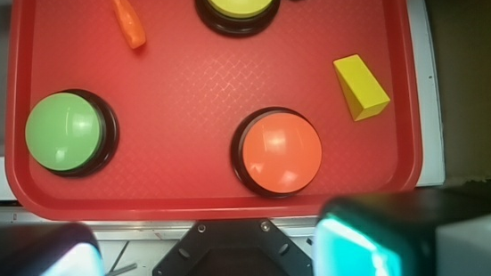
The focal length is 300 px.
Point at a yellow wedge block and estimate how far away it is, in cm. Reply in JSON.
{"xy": [360, 87], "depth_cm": 29.7}
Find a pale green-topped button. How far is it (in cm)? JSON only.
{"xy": [68, 133], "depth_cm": 26.1}
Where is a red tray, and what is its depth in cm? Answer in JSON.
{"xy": [181, 187], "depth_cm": 30.1}
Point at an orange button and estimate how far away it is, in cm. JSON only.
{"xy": [281, 151], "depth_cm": 26.1}
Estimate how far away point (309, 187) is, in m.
0.301
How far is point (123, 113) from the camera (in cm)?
30.6
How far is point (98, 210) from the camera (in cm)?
28.3
